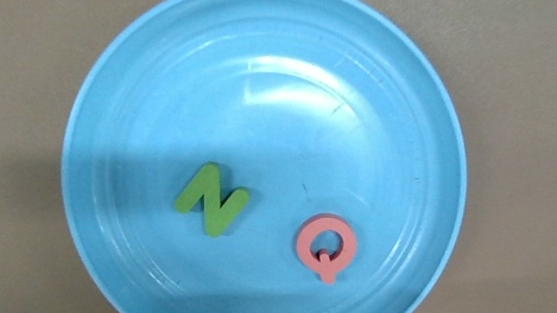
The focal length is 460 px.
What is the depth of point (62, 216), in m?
0.245
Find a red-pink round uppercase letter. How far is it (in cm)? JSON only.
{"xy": [327, 264], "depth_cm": 25.1}
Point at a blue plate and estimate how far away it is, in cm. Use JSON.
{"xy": [277, 81], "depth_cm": 23.3}
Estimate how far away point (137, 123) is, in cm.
22.9
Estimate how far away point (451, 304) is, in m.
0.274
